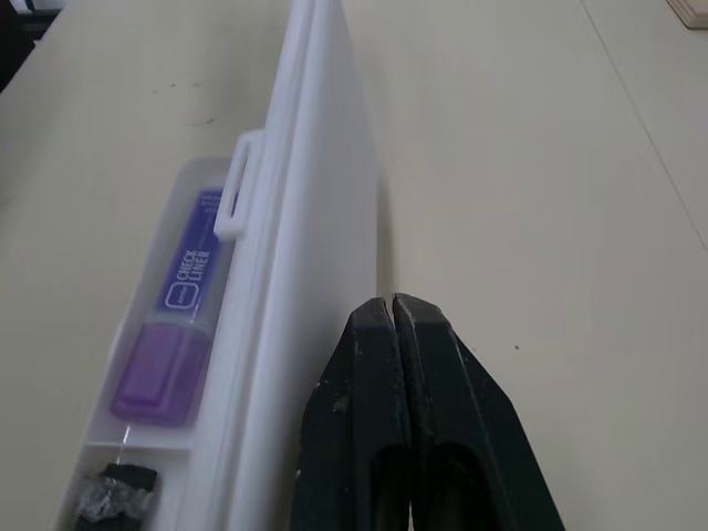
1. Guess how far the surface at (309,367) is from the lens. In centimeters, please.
8.2 centimeters.
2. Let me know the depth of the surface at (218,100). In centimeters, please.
25.6 centimeters.
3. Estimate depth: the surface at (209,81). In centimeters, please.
26.6 centimeters.
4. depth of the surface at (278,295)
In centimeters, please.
7.7 centimeters.
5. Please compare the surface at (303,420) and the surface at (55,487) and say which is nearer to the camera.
The surface at (303,420).
